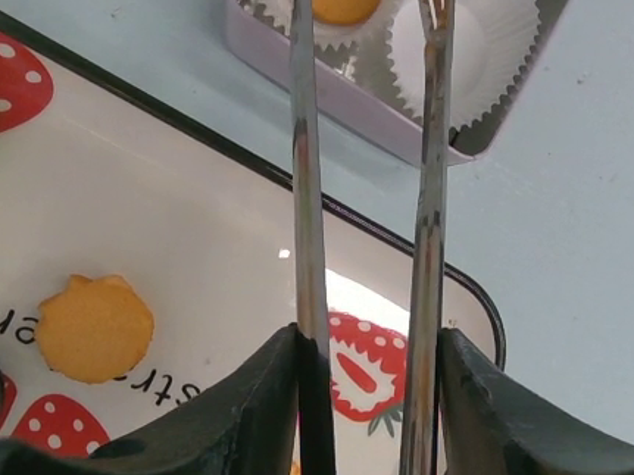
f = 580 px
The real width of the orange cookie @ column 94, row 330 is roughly 1.6 in.
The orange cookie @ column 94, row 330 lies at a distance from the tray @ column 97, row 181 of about 2.3 in.
